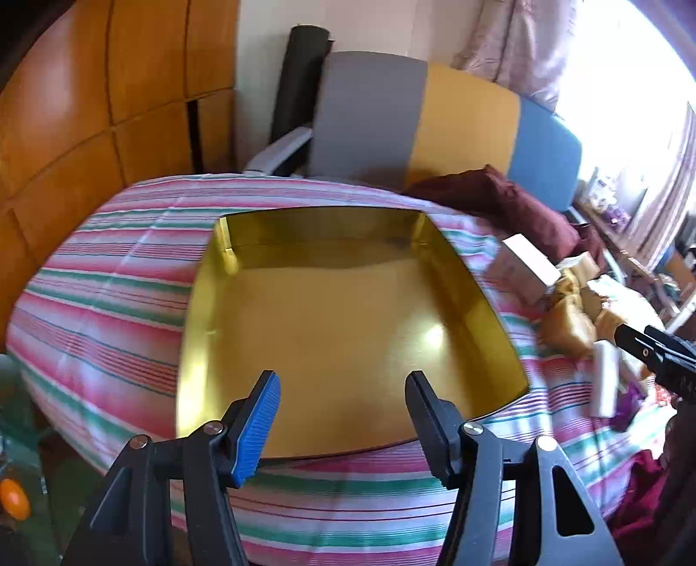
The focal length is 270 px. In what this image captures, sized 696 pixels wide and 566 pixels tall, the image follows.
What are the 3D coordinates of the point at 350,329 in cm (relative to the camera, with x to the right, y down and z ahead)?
(0.8, 2.9, 27.6)

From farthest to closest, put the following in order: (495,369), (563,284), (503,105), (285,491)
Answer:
(503,105)
(563,284)
(495,369)
(285,491)

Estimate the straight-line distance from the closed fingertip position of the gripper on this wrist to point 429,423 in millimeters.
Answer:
58

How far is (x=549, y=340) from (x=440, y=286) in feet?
0.590

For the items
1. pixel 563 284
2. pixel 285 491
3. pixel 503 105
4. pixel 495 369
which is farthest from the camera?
pixel 503 105

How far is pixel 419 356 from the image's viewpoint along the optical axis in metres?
0.262

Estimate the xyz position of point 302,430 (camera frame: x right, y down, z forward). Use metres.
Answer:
(-0.033, 0.107, 0.201)

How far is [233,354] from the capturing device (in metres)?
0.239

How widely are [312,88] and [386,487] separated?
1197 mm

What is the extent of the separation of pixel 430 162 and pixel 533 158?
17.15 inches

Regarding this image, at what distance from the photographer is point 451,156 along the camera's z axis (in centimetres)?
82.0

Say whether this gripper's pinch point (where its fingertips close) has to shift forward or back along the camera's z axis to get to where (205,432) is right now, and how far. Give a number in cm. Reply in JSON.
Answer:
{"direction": "back", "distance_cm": 6.2}

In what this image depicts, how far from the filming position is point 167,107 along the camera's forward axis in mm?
575

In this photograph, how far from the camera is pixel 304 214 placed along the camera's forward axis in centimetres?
32.8

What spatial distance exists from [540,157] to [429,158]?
473mm

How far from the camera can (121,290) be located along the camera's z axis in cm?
26.9

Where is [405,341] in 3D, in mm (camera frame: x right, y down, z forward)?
(65, 42, 272)

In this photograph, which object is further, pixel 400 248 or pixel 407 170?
pixel 407 170

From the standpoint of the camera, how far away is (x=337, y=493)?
0.167 meters

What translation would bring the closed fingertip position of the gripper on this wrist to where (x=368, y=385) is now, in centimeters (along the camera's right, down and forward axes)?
(2.4, 4.2, 10.6)

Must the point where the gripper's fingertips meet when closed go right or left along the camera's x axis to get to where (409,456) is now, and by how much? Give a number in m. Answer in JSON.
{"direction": "right", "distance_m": 0.055}

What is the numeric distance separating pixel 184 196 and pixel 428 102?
0.847m

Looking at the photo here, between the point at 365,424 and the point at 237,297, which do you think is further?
the point at 237,297

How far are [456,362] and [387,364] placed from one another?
7.7cm

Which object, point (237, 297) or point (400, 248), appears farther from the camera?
point (400, 248)

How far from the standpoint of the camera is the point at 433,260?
1.167 feet

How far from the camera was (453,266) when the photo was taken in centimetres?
31.3
